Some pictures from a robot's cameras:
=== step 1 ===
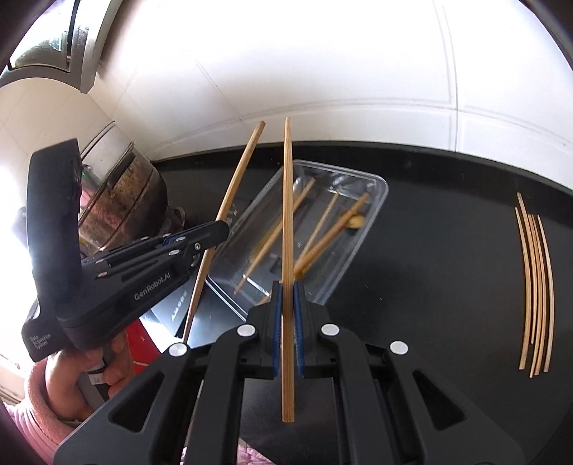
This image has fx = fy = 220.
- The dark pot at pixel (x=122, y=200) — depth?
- approximately 0.333 m
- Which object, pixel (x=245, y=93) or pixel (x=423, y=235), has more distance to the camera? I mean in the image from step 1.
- pixel (x=245, y=93)
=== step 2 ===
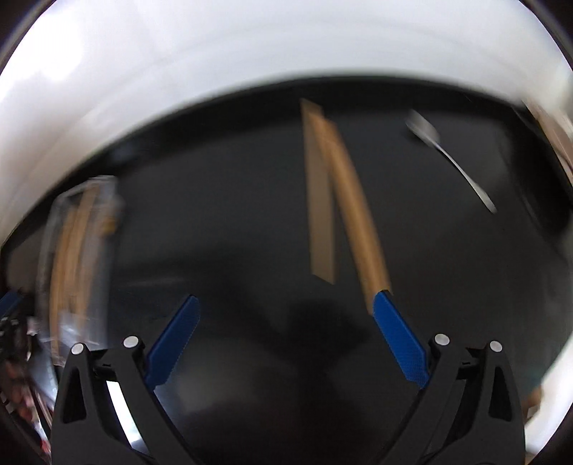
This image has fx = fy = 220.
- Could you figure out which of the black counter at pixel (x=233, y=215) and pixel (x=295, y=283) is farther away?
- the black counter at pixel (x=233, y=215)
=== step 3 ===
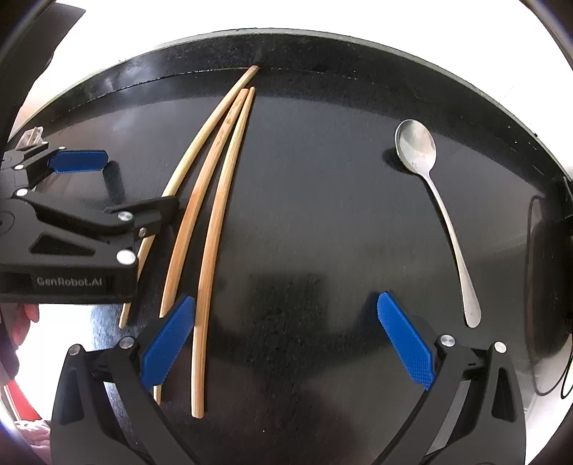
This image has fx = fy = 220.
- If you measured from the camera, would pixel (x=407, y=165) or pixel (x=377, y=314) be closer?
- pixel (x=377, y=314)
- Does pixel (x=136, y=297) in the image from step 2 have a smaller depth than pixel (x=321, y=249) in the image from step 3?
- no
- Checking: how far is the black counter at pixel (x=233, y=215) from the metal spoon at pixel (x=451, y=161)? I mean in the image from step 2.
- approximately 0.263 m
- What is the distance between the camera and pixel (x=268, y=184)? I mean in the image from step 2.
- approximately 0.210 m
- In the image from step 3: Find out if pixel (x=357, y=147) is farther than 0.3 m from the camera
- no
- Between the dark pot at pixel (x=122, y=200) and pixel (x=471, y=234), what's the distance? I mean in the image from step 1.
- approximately 0.569 m
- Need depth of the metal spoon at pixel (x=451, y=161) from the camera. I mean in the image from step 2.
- approximately 0.200 m
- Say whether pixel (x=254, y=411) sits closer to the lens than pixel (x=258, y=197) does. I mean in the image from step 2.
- yes
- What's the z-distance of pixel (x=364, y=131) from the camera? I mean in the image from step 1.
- approximately 0.373 m
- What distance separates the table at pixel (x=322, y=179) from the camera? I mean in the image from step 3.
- approximately 0.131 m
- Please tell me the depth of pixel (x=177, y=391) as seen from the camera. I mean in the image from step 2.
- approximately 0.148 m
